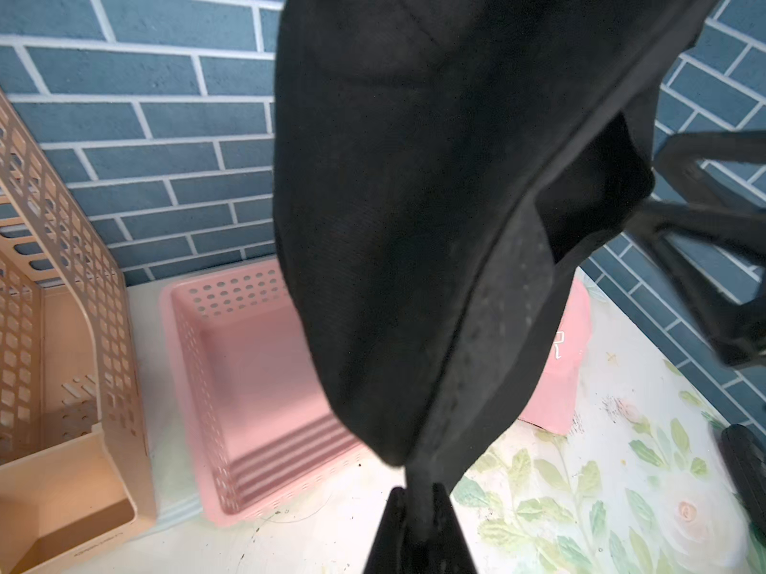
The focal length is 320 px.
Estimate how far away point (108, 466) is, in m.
0.297
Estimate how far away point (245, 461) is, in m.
0.352
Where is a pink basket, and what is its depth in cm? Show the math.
Pixel: (267, 439)
Endpoints: (219, 271), (290, 497)
Size in the image = √((290 − 219)² + (497 − 271)²) = 237 px
Real size ≈ 26.0 cm
Distance = focal length × real size / size in the image = 320 × 26.0 / 237 = 35.1 cm
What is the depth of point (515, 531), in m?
0.374
